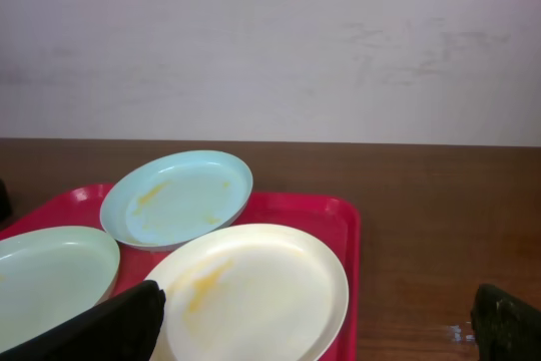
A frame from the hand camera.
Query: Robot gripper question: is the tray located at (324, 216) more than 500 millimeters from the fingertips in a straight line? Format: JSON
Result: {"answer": false}
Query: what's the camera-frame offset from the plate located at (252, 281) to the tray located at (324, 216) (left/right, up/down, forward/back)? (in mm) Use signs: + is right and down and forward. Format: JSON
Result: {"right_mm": 73, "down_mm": -54, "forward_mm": 97}
